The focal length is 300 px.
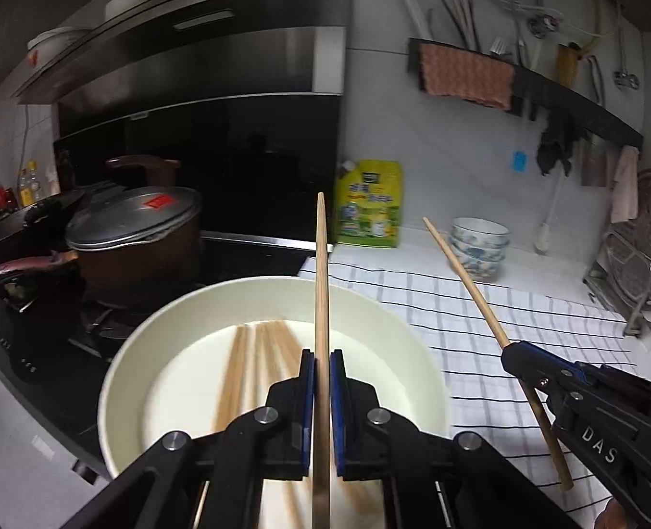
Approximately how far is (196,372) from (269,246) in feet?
1.135

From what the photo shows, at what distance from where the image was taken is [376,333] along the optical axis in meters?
0.308

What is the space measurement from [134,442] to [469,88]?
0.614 meters

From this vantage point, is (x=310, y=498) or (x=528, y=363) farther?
(x=310, y=498)

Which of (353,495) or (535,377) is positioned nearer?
(535,377)

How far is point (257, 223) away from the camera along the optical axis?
58.4 cm

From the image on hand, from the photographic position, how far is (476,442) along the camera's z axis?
0.060 meters

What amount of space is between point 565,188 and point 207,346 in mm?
738

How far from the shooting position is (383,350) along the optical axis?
0.991 feet

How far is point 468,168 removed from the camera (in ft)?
1.715

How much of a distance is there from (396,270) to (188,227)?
0.337 metres

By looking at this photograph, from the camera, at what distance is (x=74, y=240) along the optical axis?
0.244 metres

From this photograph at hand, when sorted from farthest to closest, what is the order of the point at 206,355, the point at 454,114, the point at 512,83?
the point at 454,114 → the point at 512,83 → the point at 206,355

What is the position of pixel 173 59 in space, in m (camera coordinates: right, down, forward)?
(-0.301, -0.422, 0.429)

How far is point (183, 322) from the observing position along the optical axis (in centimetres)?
28.9

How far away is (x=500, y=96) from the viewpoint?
1.151 feet

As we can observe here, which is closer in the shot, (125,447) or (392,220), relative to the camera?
(125,447)

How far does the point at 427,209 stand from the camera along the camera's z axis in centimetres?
58.2

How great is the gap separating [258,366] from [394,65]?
55.4cm

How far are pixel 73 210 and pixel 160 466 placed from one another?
0.596 metres

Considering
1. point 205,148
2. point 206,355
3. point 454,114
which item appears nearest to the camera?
point 206,355

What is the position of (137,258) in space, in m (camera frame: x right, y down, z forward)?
(-0.200, -0.010, 0.269)

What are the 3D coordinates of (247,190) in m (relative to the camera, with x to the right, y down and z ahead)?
(-0.151, -0.147, 0.552)
